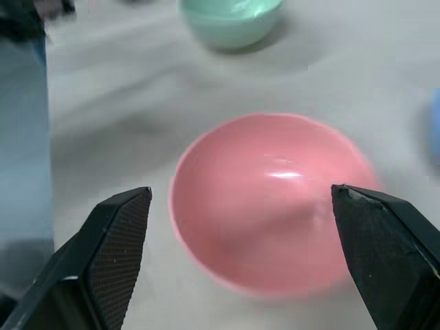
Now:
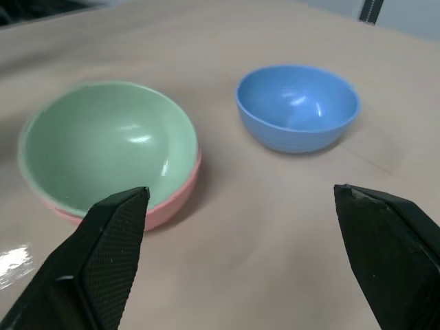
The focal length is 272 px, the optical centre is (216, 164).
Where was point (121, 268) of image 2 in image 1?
on the gripper
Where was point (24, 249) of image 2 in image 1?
hidden
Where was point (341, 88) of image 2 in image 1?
out of view
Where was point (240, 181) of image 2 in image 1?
hidden
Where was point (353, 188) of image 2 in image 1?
on the gripper
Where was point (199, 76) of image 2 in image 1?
[347, 53]
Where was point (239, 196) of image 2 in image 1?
hidden
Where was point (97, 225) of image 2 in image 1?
on the gripper
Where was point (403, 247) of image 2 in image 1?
on the gripper
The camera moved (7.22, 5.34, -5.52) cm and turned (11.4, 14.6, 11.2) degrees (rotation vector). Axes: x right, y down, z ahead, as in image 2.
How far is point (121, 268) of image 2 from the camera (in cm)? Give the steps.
In image 1: it moves with the camera, so can't triangulate
Depth ≈ 7.3 cm
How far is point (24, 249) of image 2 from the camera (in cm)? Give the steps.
In image 1: hidden, so can't triangulate
Depth ≈ 22.6 cm
